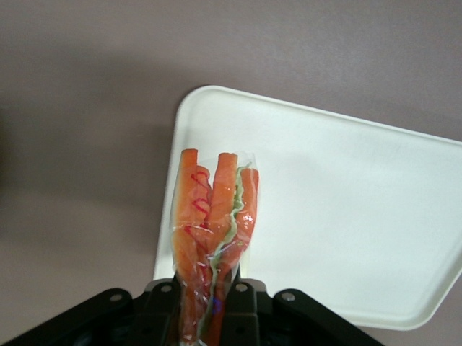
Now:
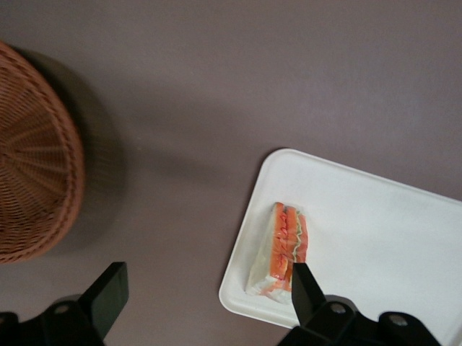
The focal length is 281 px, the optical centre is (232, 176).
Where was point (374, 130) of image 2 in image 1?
[326, 49]
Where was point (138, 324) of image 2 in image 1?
hidden
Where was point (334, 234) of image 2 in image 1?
[288, 196]
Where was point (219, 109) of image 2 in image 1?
[105, 37]
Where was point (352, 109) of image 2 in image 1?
[294, 18]
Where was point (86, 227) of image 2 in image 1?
out of view
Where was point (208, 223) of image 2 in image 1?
[125, 199]
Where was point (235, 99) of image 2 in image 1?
[124, 17]
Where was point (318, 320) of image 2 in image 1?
on the gripper
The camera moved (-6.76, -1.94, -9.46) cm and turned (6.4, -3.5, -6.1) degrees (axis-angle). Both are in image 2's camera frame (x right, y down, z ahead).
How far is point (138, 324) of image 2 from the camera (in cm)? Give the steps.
Same point in image 1: hidden, so can't triangulate
Depth ≈ 45.9 cm
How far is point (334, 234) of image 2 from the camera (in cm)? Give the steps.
Same point in image 1: (288, 196)
Lens distortion: small
Without the rotation = (288, 196) rotated by (-6.4, 3.5, 6.1) degrees = (303, 235)
Parallax in x = 303 - 334 = -31 px
Pixels from centre = 303 - 232 = 71 px
Depth = (focal length × move right - pixels from centre × move ahead) / parallax = (281 × (-6.76) - 71 × (-9.46)) / (-31) = (-1899.56 - (-671.66)) / (-31) = -1227.9 / (-31) = 39.6 cm
